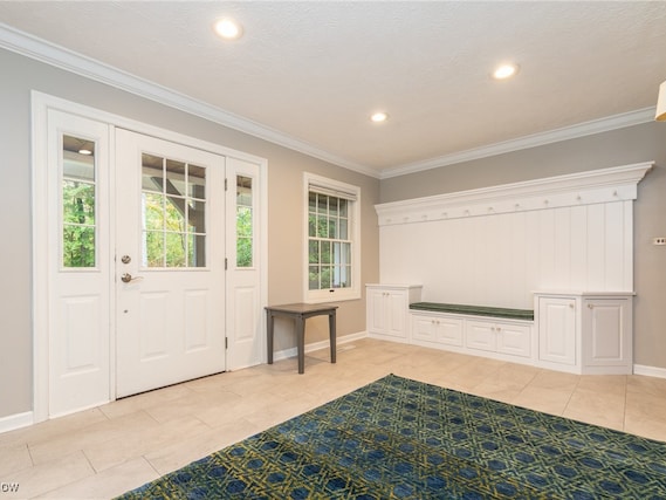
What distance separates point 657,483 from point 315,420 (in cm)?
193

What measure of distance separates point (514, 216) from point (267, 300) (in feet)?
10.8

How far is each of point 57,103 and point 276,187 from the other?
216 centimetres

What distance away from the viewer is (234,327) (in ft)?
12.2

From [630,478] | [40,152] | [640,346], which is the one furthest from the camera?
[640,346]

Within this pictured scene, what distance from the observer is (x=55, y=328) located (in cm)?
253

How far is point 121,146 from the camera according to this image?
115 inches

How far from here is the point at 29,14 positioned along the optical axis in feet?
7.17

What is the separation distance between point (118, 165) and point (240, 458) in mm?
2473

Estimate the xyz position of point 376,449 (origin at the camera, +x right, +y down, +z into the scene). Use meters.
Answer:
(0.27, 1.22, 2.14)

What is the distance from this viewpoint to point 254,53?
2.59m

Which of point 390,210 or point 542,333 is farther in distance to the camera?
point 390,210

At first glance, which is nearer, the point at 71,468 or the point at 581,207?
the point at 71,468

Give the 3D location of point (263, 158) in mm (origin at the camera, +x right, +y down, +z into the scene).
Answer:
(-810, -1069, 4043)

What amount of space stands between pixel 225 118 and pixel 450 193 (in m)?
3.17

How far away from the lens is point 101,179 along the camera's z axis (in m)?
2.79

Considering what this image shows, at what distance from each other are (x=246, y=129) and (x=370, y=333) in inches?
137

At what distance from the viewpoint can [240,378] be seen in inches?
135

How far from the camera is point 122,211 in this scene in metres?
2.91

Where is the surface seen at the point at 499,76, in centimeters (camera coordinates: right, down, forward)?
(141, -147, 296)

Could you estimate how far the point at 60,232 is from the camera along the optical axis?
101 inches

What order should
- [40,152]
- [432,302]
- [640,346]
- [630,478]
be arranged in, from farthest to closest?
[432,302] > [640,346] > [40,152] > [630,478]

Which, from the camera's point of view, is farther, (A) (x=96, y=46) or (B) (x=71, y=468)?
(A) (x=96, y=46)
